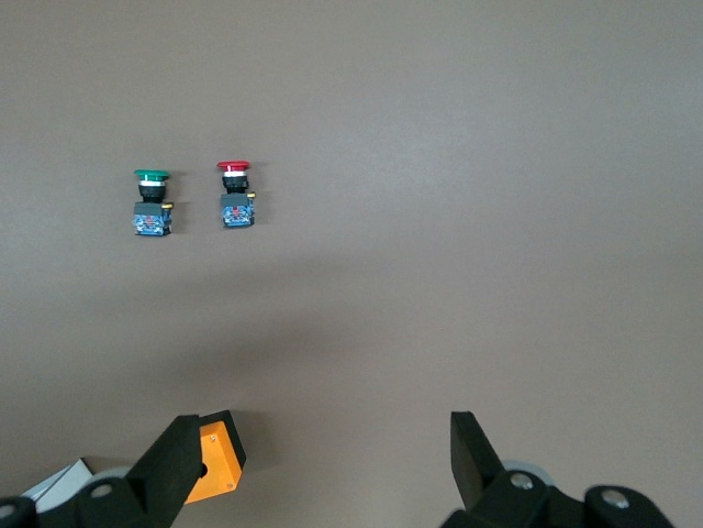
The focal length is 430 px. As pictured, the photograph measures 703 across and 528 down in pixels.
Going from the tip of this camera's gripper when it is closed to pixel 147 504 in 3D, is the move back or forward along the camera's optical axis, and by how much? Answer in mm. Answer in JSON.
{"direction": "back", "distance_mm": 51}

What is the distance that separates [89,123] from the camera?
1.682ft

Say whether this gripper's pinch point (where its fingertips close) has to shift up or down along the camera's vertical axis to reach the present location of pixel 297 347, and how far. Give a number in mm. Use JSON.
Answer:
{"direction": "down", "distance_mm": 48}

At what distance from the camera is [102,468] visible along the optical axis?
57.7 cm

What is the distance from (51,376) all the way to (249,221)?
34.3cm

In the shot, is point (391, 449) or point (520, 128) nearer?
point (520, 128)

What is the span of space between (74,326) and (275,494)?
0.354m

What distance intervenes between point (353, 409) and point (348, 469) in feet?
0.293

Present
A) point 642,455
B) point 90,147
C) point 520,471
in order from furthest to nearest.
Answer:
point 642,455 > point 90,147 > point 520,471

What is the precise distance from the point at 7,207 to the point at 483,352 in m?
0.638

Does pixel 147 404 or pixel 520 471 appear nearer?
pixel 520 471

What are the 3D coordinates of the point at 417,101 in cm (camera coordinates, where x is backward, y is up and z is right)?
(-52.3, 20.2, 7.9)

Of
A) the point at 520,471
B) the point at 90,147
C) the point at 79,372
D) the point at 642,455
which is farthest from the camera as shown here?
the point at 642,455

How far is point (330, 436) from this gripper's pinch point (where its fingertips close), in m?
0.456

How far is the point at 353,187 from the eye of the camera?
0.535m

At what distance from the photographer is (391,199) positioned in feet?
1.770

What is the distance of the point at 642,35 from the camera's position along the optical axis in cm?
52.0

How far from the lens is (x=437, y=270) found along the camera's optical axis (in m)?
0.555

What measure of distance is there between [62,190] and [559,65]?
2.088ft

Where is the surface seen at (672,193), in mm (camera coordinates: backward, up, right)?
(-551, 95, 417)

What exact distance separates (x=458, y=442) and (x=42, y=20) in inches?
25.04

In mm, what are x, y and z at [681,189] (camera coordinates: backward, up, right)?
(-550, 99, 428)

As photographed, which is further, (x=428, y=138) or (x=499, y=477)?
(x=428, y=138)

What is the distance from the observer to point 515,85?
1.717 feet

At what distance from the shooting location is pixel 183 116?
0.516 metres

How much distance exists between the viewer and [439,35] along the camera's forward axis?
0.512m

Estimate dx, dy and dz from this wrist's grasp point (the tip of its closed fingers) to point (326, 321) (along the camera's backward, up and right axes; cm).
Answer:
(-39.6, -1.4, -2.5)
